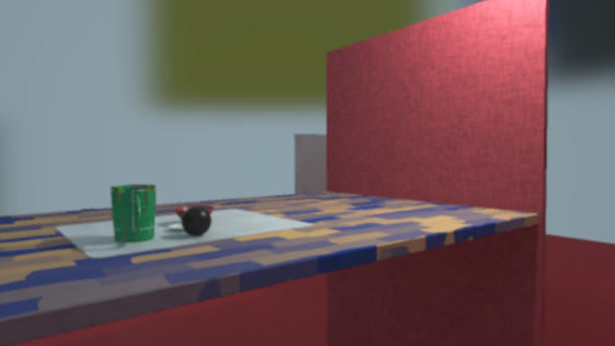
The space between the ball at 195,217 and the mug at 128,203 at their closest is 49 millimeters.
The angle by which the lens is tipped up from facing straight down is 87 deg.
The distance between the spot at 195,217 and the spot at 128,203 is 121 millimeters.
